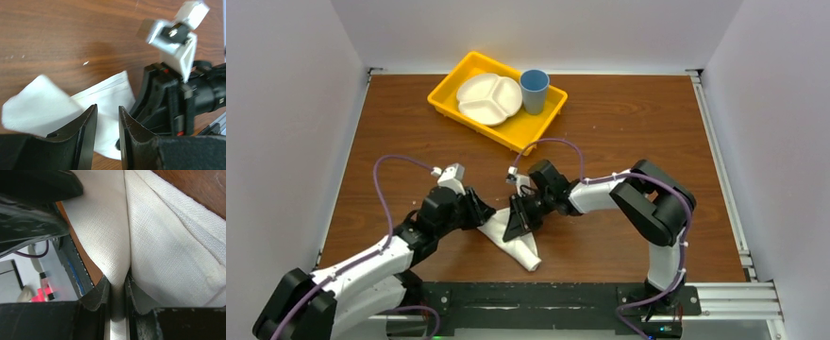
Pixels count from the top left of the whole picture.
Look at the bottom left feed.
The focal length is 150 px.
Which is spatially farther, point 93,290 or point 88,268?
point 88,268

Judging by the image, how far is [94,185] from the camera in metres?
0.11

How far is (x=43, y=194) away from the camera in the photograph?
100mm

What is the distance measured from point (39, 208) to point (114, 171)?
6.5 cm

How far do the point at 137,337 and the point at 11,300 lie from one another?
2312 mm

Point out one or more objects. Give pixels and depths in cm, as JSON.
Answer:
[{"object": "thin creased white cloth napkin", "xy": [167, 235], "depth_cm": 10.0}]

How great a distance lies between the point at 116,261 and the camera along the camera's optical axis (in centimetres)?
11.4

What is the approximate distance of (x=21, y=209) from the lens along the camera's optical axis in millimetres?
69

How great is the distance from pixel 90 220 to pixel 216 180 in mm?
78

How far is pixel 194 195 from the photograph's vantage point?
0.08 meters

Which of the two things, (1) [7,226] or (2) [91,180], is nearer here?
(1) [7,226]

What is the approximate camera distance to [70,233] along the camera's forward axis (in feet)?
0.88

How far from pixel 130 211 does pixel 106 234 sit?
25mm

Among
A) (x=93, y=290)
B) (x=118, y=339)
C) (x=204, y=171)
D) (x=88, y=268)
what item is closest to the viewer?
(x=204, y=171)

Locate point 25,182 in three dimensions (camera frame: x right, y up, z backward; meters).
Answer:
(-0.052, 0.043, -0.093)

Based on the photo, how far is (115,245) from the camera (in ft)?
0.37

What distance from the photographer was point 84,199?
10.8cm

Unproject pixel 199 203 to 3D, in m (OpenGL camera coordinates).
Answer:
(0.046, 0.027, -0.078)
